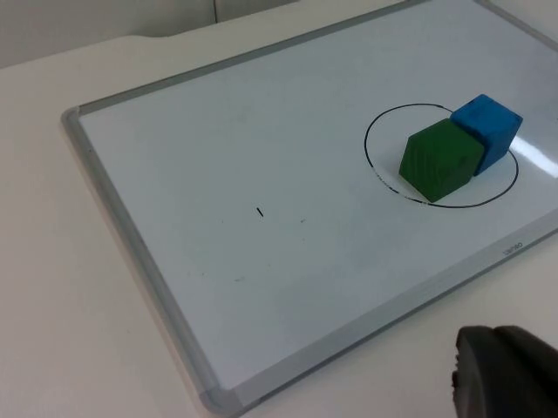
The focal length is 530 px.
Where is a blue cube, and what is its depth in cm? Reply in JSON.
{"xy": [489, 128], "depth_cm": 50.3}
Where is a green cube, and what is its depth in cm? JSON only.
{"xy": [442, 159], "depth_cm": 47.8}
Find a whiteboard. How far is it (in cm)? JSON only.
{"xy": [261, 139], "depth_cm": 57.0}
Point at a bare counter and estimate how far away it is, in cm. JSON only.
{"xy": [52, 262], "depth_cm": 46.8}
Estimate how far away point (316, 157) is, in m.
0.55
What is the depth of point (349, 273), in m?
0.46
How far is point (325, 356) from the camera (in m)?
0.41
